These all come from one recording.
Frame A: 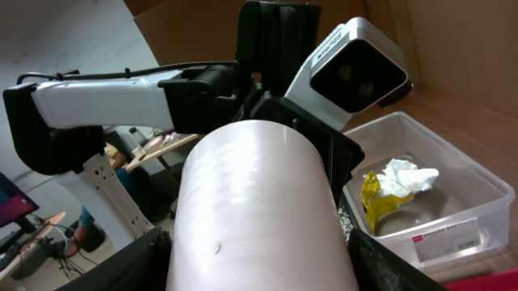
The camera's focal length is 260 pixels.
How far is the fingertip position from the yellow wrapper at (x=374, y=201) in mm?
445 mm
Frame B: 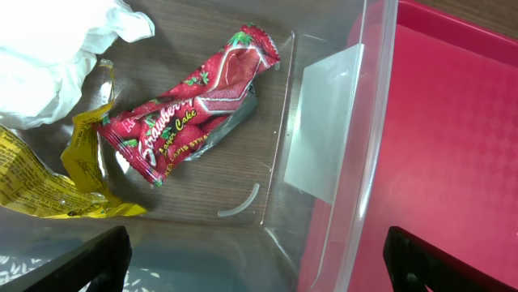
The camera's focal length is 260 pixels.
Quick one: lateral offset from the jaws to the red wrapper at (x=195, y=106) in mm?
38 mm left
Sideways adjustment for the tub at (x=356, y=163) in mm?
45 mm right
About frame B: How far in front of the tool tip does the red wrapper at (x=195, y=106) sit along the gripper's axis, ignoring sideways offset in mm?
85 mm
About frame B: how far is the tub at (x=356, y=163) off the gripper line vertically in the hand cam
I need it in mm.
13 mm up
